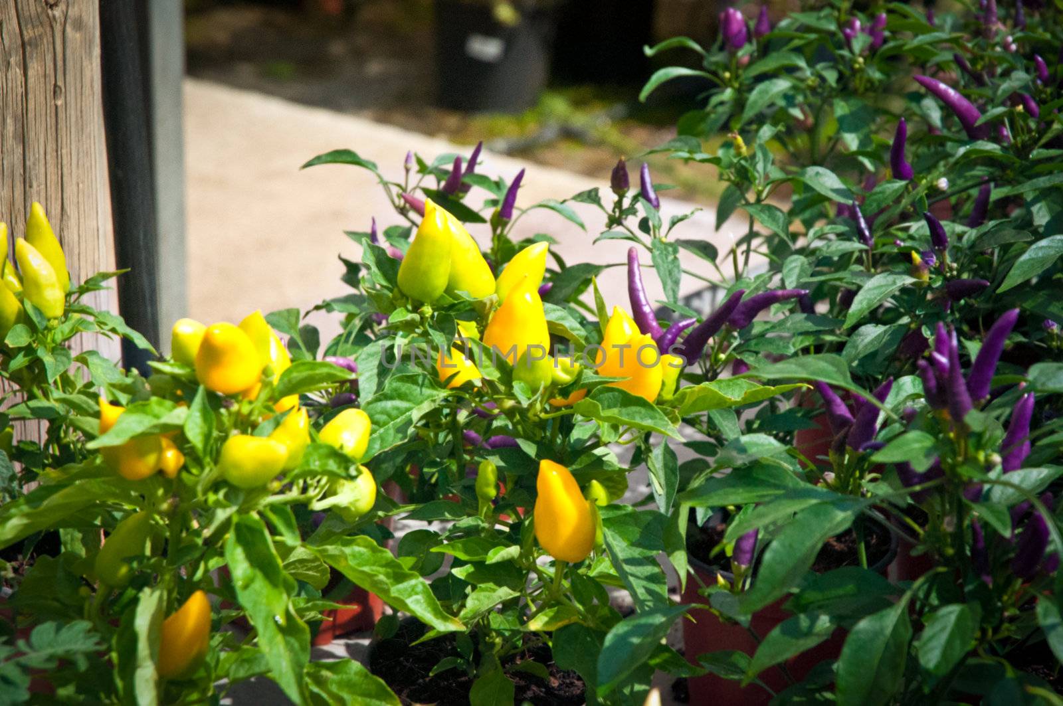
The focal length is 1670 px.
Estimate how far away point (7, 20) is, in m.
0.867
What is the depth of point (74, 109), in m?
0.916
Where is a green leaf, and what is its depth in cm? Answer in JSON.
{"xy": [386, 578], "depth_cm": 67.8}
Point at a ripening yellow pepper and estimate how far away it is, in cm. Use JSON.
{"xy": [563, 515], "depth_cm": 68.9}
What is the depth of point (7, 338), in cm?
73.2
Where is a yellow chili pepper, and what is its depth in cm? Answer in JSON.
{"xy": [428, 258], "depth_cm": 71.4}
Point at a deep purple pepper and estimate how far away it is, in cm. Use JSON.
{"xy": [990, 355], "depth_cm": 63.2}
